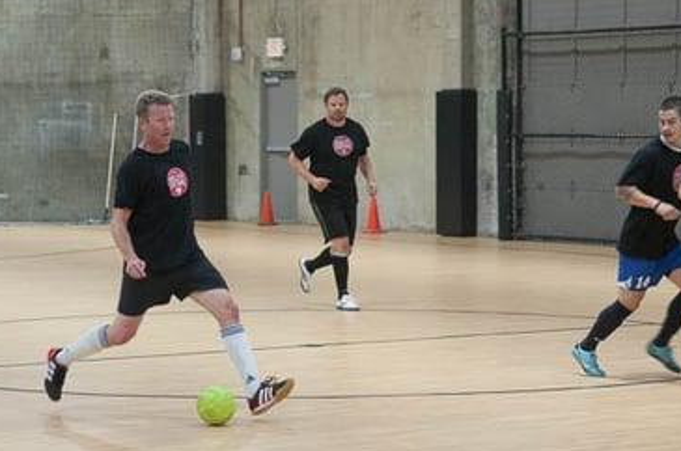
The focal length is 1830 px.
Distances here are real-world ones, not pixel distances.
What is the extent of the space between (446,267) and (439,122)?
6.73 meters

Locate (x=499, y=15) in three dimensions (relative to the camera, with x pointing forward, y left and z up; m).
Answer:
(29.23, -2.53, 3.35)

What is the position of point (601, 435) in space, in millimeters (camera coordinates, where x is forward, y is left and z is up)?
(10785, -1543, -1240)

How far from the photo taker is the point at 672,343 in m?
15.5

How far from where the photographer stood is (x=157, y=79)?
35.3 metres

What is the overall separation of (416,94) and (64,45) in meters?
7.95

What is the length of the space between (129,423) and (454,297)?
875 centimetres

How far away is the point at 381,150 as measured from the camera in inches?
1243

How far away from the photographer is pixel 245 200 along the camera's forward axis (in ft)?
114

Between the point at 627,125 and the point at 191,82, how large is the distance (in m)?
10.9

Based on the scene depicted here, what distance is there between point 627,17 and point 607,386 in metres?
15.1

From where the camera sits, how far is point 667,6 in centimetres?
2653

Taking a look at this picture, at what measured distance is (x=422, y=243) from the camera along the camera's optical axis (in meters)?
28.7

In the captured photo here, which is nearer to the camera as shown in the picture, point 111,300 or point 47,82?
point 111,300

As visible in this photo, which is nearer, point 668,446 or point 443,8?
point 668,446

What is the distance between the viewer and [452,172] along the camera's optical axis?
98.0 feet

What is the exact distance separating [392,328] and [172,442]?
624 centimetres

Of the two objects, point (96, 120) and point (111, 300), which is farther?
point (96, 120)

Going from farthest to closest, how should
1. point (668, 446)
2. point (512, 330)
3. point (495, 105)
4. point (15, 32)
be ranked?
1. point (15, 32)
2. point (495, 105)
3. point (512, 330)
4. point (668, 446)

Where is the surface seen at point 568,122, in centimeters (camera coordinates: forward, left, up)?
(2835, -352, 160)

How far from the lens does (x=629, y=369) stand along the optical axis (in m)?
13.8

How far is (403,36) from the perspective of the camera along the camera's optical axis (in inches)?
1221

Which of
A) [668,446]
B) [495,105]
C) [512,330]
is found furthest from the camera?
[495,105]
